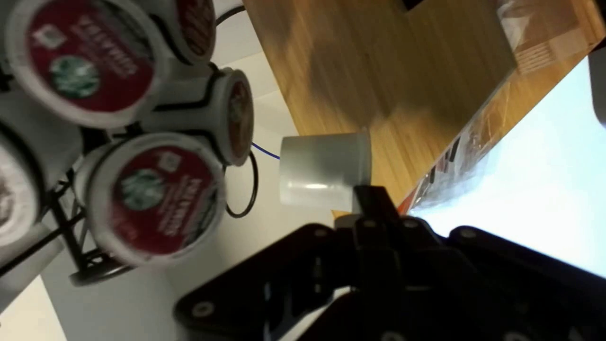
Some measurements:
Input: Do you know how wide the cup is?
Output: About 1.9 inches, judging by the image.
Input: Between the wooden stand and the cup, which is further from where the shot was taken?
Output: I think the wooden stand.
Input: Based on this photo, what's the distance between the wooden stand @ (331,61) and the cup @ (322,170)?
Output: Straight line: 4.5 inches.
